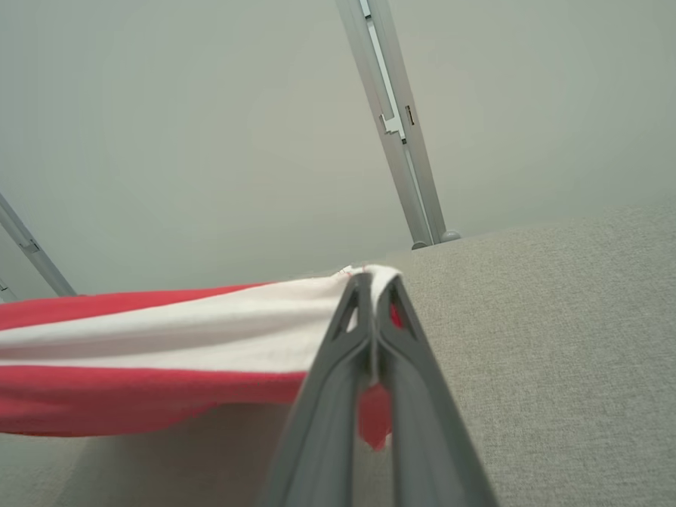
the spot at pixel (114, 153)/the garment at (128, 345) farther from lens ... The spot at pixel (114, 153)
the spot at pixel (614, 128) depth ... 23.7 inches
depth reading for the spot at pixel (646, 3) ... 20.2 inches
